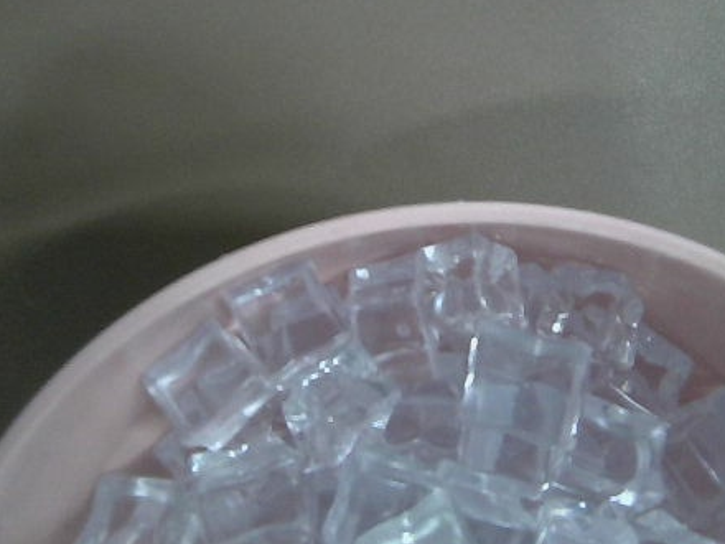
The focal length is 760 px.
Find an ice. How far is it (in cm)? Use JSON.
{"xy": [208, 384], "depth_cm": 18.0}
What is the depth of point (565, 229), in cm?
13.0
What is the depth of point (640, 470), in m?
0.177
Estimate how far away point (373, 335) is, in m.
0.177
